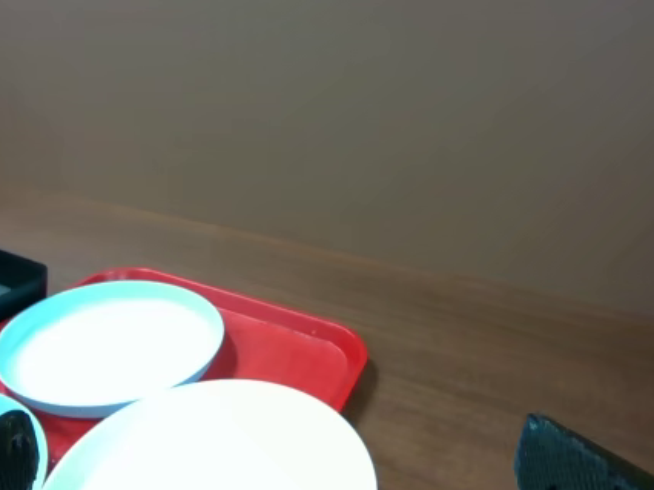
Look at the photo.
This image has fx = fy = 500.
To face the white plate at (227, 455) head-on, the hand should translate 3.3 cm to the left and 18.2 cm down.
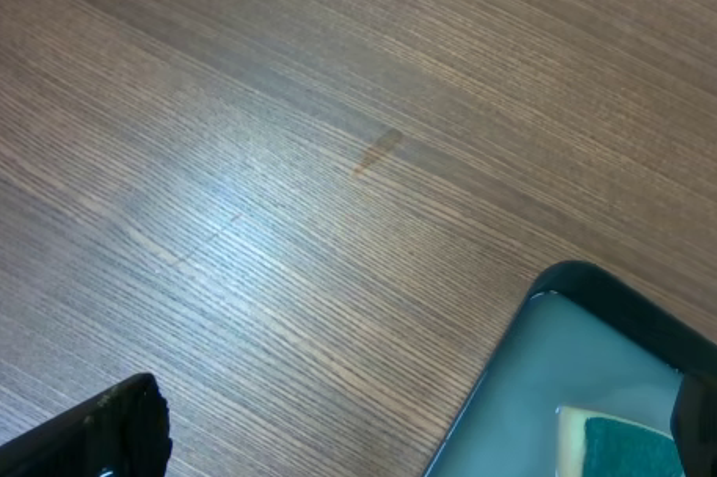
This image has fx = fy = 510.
To face the green sponge head-on, the hand should translate 8.8 cm to the right and 12.5 cm down.
